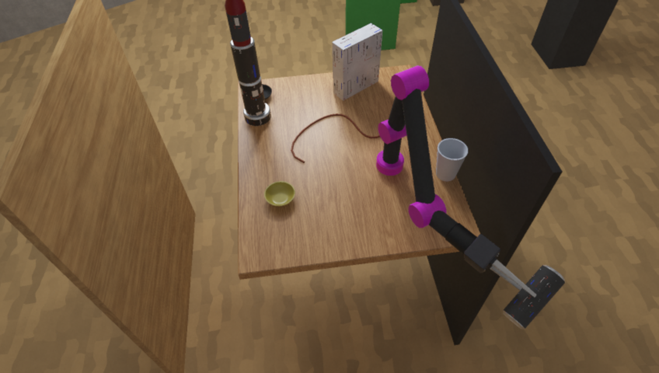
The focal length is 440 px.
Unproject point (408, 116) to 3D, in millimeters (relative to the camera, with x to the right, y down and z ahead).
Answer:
(178, -157, 1000)

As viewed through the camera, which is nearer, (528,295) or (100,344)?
(528,295)

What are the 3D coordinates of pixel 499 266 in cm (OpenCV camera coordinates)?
(34.7, 16.4, 90.5)

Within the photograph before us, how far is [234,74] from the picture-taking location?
2.764m

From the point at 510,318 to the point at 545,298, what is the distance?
80 mm

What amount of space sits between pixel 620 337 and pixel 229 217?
1.687m

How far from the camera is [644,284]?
182.9 cm

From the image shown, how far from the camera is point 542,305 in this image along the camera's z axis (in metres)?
0.890

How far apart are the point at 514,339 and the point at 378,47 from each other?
120.6 centimetres

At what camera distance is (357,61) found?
4.541 feet

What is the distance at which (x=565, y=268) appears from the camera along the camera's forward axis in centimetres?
188.3

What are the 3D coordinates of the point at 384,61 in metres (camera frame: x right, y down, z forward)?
(0.349, -0.800, 2.823)

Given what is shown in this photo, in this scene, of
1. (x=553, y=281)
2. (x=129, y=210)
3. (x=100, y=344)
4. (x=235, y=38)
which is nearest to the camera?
(x=553, y=281)

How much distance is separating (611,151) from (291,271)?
6.579ft

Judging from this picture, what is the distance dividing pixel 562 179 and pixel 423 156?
59.61 inches

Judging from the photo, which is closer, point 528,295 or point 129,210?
point 528,295

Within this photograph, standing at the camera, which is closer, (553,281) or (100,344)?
(553,281)

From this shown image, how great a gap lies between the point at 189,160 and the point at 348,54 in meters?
1.285

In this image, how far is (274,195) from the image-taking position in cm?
121.7

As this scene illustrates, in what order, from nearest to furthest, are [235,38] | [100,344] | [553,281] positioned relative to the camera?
[553,281], [235,38], [100,344]

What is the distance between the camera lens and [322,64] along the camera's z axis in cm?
281.6

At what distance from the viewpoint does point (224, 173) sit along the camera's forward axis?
7.401 ft

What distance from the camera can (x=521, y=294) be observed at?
90.6 cm
